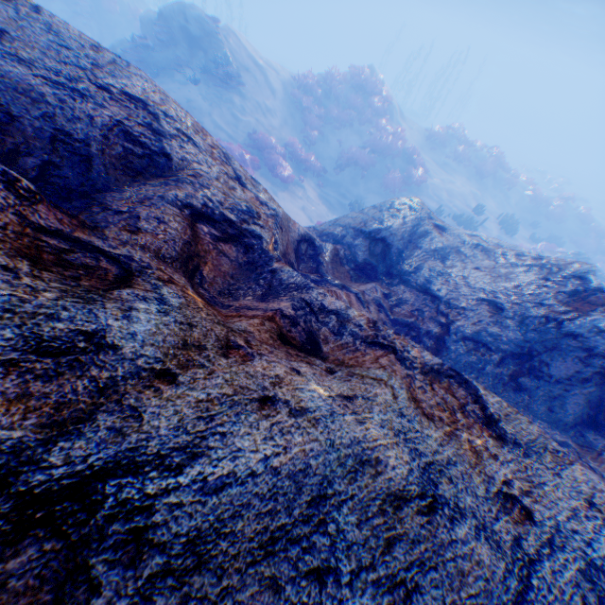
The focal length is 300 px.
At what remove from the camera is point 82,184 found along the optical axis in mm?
2492

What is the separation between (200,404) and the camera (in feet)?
4.81

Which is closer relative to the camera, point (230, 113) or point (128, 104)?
point (128, 104)

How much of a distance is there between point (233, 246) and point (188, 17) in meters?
17.2

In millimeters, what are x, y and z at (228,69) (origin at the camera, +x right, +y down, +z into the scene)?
(-3486, -10947, 14211)

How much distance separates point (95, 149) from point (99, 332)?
196 cm

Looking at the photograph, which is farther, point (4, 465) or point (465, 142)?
point (465, 142)

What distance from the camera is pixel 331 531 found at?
4.64 feet

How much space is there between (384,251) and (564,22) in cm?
4695

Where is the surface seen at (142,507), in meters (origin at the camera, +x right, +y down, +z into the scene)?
(-0.59, 0.75, 1.11)

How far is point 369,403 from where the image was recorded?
1.95m

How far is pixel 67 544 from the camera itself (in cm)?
100

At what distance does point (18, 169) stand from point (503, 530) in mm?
3982

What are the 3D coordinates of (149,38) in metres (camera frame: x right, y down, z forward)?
(-7.13, -12.34, 14.13)

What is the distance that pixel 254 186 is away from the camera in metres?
3.95

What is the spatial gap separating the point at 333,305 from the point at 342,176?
16284 mm

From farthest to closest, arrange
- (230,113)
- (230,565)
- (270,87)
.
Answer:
(270,87)
(230,113)
(230,565)

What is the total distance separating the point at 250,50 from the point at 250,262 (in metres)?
18.5

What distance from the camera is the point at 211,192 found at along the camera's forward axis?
3023 millimetres

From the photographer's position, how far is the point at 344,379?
222cm

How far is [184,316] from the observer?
1.81 meters

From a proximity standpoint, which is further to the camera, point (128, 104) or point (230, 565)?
point (128, 104)

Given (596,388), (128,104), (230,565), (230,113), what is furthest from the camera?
(230,113)
